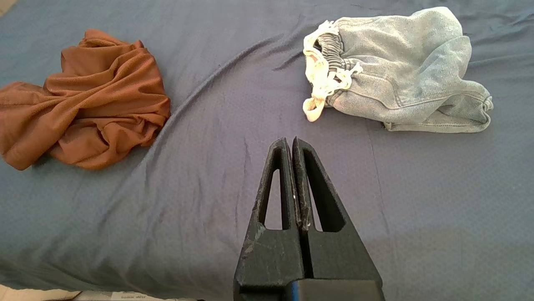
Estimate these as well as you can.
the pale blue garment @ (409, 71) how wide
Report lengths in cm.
The real width of the pale blue garment @ (409, 71) is roughly 20 cm.
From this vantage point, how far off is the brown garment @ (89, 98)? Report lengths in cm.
The distance between the lens and the brown garment @ (89, 98) is 38 cm.
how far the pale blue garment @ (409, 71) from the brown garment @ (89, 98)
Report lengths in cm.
The straight-line distance between the pale blue garment @ (409, 71) and the brown garment @ (89, 98) is 45 cm.
